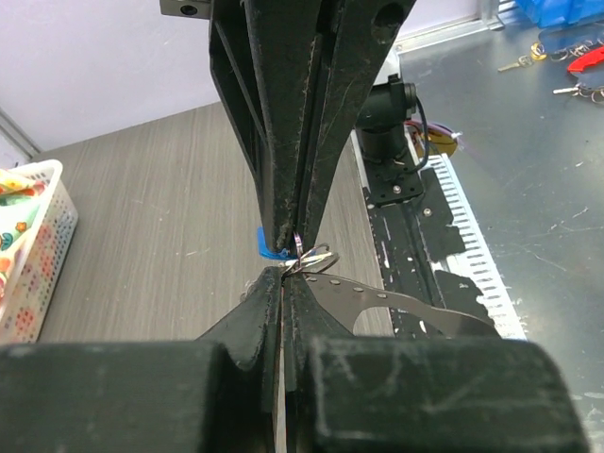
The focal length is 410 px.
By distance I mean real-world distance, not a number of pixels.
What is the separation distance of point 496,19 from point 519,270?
0.536m

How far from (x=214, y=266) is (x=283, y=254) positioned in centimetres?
46.1

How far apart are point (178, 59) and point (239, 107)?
0.739 meters

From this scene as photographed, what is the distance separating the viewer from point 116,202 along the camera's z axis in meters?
0.729

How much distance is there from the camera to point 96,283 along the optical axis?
621 mm

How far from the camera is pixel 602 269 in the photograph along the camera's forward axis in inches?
17.49

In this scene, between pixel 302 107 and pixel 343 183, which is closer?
pixel 302 107

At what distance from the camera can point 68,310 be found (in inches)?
23.61

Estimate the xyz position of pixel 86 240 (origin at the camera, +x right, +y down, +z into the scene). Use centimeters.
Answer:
(-37.2, 2.4, 68.7)

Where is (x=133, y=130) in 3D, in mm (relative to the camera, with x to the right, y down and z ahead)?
(-363, -206, 864)

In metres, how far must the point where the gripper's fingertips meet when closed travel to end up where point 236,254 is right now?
0.447

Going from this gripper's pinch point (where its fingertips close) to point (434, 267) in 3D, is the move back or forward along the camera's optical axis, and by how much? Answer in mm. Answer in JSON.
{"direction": "forward", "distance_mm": 345}

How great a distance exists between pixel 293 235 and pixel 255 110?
43 millimetres

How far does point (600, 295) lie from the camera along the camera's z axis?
16.89 inches

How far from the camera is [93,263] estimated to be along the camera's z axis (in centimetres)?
64.7

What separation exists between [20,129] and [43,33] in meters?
0.258

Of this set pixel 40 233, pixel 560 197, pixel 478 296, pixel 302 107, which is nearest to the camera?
pixel 302 107

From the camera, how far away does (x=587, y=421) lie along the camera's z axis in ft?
1.206

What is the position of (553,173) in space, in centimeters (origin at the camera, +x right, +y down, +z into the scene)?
(32.4, -6.9, 53.4)

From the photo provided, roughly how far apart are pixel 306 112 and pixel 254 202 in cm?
53.2

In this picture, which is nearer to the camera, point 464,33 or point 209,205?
point 209,205

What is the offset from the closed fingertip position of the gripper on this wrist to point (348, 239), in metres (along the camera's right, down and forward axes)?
(0.070, -0.001, 0.405)

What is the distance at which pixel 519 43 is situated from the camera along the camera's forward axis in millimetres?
704

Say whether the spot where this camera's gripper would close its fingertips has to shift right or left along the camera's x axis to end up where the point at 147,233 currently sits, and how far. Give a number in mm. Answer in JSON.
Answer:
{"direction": "left", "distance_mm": 245}

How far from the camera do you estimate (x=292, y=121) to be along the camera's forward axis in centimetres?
11.4

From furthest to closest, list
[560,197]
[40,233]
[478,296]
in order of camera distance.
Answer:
1. [40,233]
2. [560,197]
3. [478,296]

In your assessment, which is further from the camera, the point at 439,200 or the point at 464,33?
the point at 464,33
